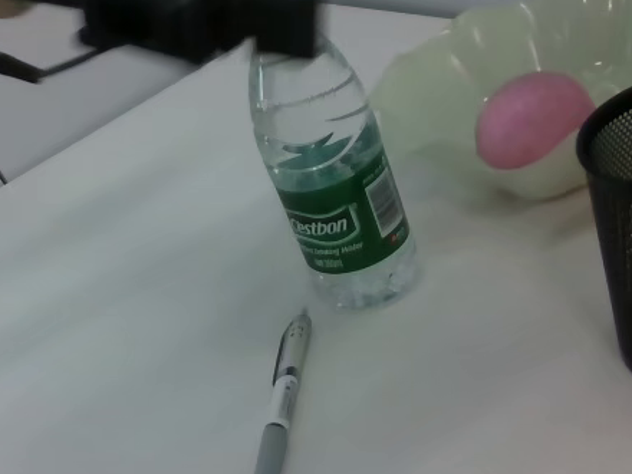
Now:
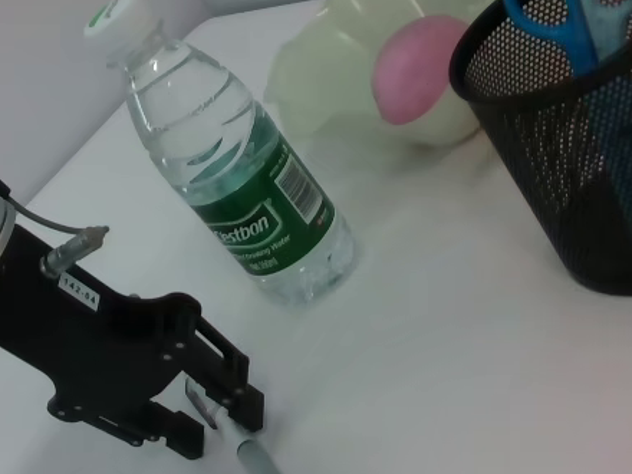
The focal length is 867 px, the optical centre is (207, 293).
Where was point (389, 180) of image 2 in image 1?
[465, 216]
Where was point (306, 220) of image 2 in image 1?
[382, 233]
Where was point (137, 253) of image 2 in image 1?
[195, 213]
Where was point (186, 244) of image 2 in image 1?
[246, 219]
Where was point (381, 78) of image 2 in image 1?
[489, 118]
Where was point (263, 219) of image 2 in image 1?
[343, 220]
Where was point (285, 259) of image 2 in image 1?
[350, 263]
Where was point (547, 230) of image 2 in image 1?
[618, 312]
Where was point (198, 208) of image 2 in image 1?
[283, 193]
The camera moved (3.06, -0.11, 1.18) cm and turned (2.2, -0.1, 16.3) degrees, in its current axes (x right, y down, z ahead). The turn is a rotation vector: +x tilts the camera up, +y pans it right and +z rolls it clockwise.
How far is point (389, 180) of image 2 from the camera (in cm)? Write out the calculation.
Match in image 1: (465, 216)
Lens distortion: small
With the camera's turn undone = (465, 216) rotated by (-2.2, 0.1, -16.3) degrees = (438, 180)
Shift in x = 438 − 389 = 49 px
Pixels from centre = 438 − 207 = 231 px
Depth = (focal length × move right − pixels from centre × move ahead) ÷ shift = (867 × 3.06 − 231 × 1.18) ÷ 49 = (2653.02 − 272.58) ÷ 49 = 2380.44 ÷ 49 = 48.6 cm
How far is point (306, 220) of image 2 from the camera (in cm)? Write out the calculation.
Match in image 1: (382, 233)
Lens distortion: small
With the camera's turn undone = (382, 233) rotated by (-2.2, 0.1, -16.3) degrees = (364, 219)
Shift in x = 364 − 306 = 58 px
Pixels from centre = 364 − 207 = 157 px
Depth = (focal length × move right − pixels from centre × move ahead) ÷ shift = (867 × 3.06 − 157 × 1.18) ÷ 58 = (2653.02 − 185.26) ÷ 58 = 2467.76 ÷ 58 = 42.5 cm
